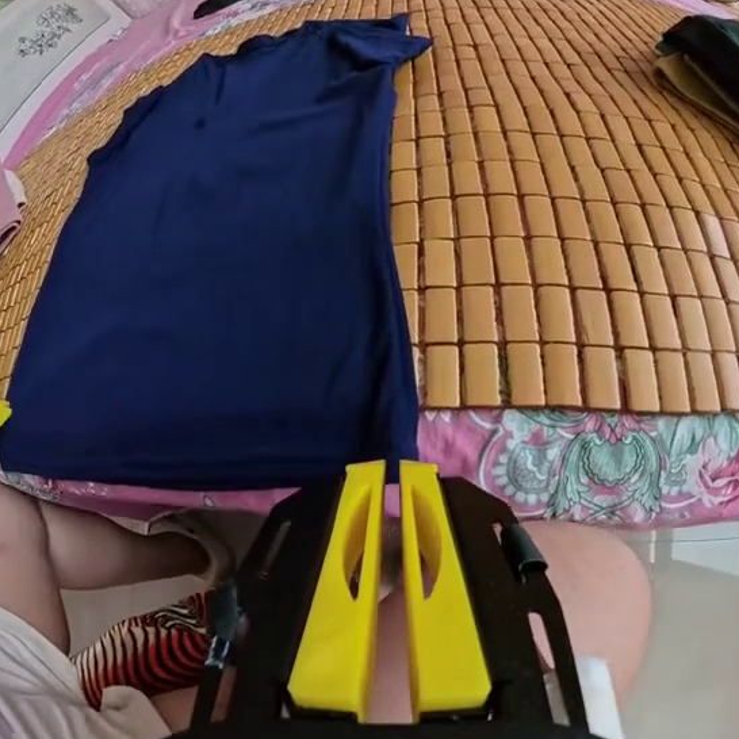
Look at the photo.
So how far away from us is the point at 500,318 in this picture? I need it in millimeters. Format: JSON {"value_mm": 240}
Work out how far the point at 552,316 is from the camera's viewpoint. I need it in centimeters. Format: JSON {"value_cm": 23.1}
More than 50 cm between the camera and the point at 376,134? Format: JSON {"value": false}
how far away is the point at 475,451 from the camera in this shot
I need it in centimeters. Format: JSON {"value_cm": 22.0}
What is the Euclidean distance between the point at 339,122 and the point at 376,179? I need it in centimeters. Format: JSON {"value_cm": 10.9}
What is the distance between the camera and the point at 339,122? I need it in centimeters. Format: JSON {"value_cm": 34.5}
